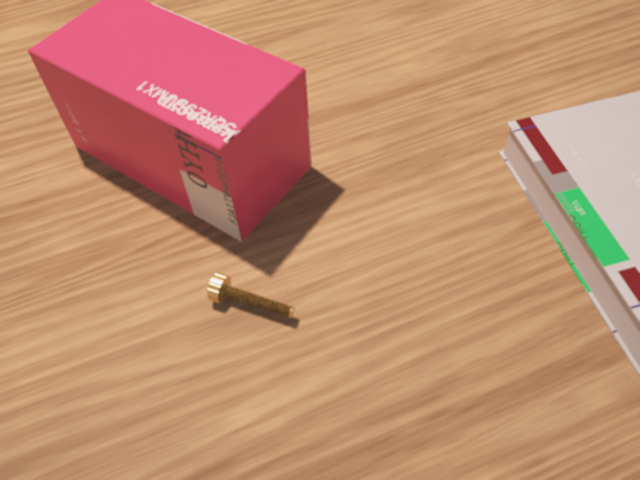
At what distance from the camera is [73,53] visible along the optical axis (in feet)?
1.051

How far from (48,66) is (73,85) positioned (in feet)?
0.056

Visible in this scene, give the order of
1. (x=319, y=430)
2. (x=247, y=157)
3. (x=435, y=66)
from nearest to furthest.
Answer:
(x=319, y=430) < (x=247, y=157) < (x=435, y=66)

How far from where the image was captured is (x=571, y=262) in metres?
0.319

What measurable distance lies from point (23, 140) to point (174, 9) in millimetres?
153

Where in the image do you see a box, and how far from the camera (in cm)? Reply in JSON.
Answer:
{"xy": [180, 109], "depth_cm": 29.3}

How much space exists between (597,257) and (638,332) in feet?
0.124

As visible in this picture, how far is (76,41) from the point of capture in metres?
0.326

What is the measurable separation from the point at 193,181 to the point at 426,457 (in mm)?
172

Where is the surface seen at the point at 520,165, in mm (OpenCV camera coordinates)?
(112, -42, 348)

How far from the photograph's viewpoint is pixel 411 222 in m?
0.339

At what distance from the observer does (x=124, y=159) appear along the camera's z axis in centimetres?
35.0

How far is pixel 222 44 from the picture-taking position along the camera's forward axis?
0.320 meters

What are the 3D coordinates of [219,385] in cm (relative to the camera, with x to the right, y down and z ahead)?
(-4.6, 6.7, 28.8)

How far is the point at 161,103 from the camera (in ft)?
0.970

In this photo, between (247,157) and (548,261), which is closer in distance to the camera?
(247,157)

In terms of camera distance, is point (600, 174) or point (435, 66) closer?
point (600, 174)

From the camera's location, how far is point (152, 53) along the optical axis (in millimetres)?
318
